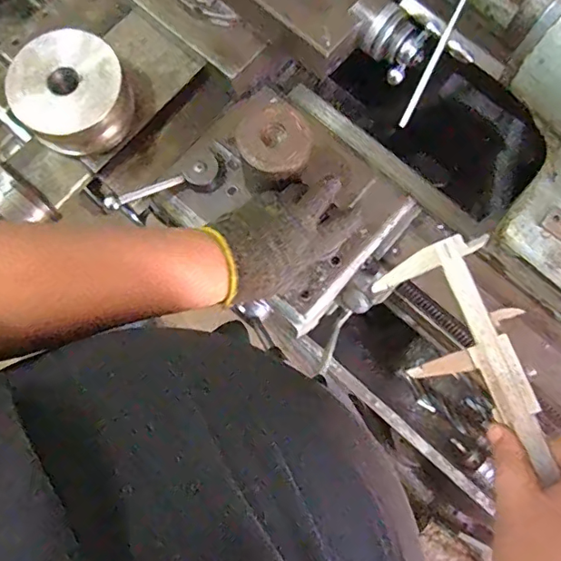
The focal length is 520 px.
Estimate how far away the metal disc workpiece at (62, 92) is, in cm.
59.2
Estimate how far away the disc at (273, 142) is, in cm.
52.6
